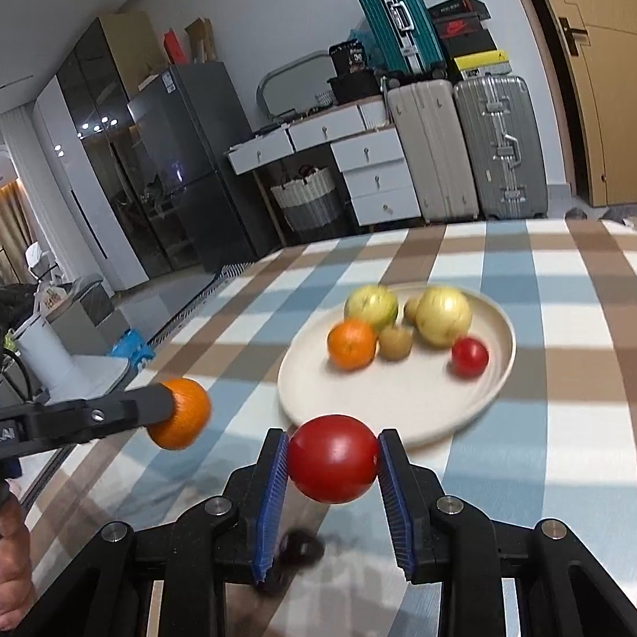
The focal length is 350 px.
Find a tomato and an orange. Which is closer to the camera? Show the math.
Tomato: at (332, 458), depth ≈ 11.4 cm
Orange: at (189, 419), depth ≈ 16.7 cm
Compare the depths: 11.4 < 16.7
Closer to the camera: tomato
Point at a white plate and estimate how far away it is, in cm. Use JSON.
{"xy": [415, 396], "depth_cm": 27.3}
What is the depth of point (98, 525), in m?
0.258
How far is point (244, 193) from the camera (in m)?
2.357
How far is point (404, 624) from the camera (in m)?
0.143
